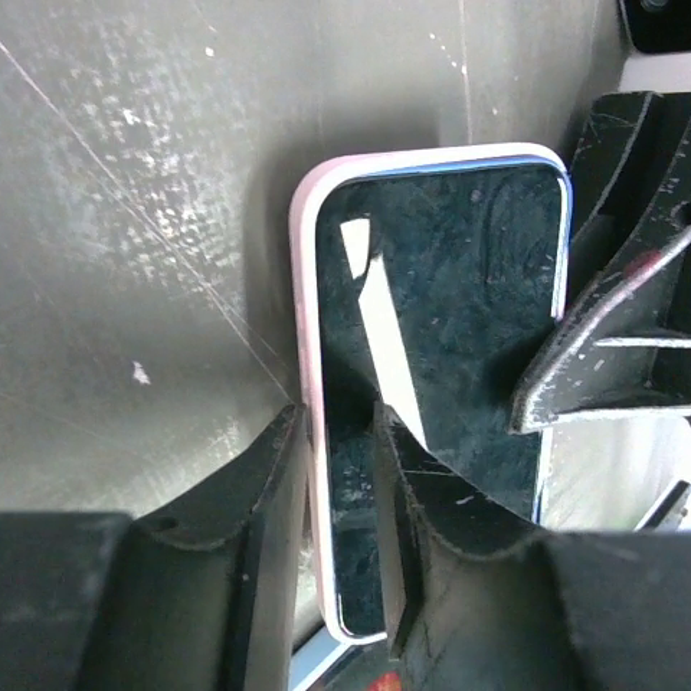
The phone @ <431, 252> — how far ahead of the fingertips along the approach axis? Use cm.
2.5 cm
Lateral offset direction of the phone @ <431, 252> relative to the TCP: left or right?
Right
